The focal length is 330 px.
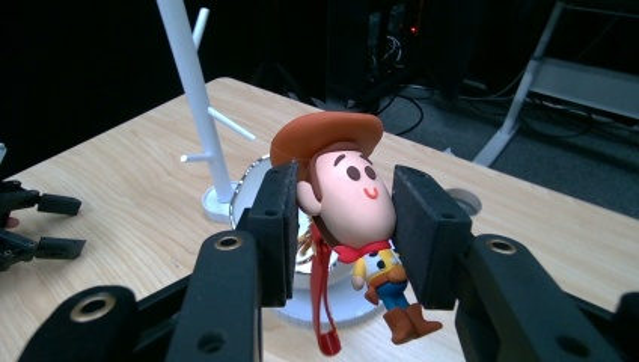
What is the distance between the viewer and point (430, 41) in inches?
67.56

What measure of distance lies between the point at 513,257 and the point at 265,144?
468 millimetres

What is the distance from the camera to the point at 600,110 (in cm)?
162.8

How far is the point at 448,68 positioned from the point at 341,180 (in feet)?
5.450

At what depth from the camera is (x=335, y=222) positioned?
0.091 m

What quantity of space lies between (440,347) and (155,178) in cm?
40.7

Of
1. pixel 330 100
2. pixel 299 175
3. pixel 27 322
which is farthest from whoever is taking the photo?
pixel 330 100

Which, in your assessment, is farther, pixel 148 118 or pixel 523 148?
pixel 523 148

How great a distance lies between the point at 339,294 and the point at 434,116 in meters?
1.591

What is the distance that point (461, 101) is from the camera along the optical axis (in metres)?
1.816

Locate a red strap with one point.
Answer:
(324, 300)

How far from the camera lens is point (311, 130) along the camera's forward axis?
3.98 inches

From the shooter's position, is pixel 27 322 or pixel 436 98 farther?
pixel 436 98

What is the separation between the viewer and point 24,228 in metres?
0.399

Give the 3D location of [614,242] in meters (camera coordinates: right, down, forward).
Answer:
(0.320, 0.067, 0.353)

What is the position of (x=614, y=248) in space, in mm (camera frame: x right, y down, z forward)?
(314, 72, 346)

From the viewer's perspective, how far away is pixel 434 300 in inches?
3.08

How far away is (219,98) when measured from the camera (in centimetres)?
62.8
